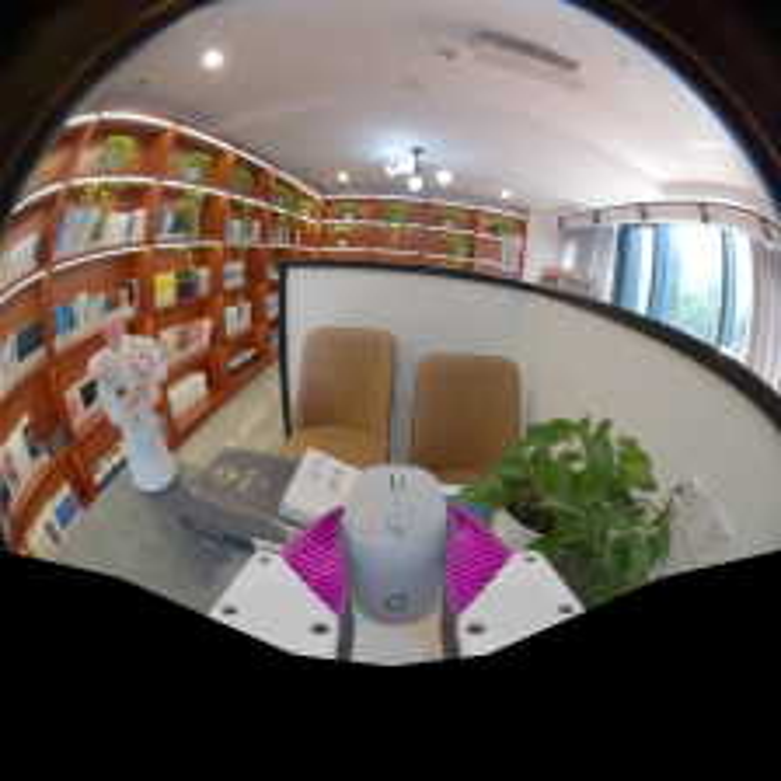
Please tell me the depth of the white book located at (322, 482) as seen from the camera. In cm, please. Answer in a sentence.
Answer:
The range from the camera to the white book located at (322, 482) is 48.1 cm.
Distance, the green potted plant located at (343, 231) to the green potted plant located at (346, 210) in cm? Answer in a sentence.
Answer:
The 3D distance between the green potted plant located at (343, 231) and the green potted plant located at (346, 210) comes to 34.2 cm.
